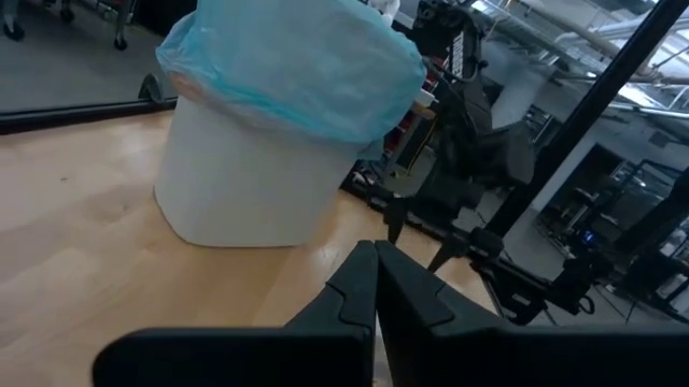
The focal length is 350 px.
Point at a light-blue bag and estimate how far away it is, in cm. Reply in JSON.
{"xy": [303, 63], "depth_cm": 31.1}
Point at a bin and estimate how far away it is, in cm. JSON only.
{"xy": [248, 183], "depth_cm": 36.4}
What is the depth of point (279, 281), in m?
0.401
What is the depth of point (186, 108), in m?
0.353
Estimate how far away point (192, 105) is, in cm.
34.5
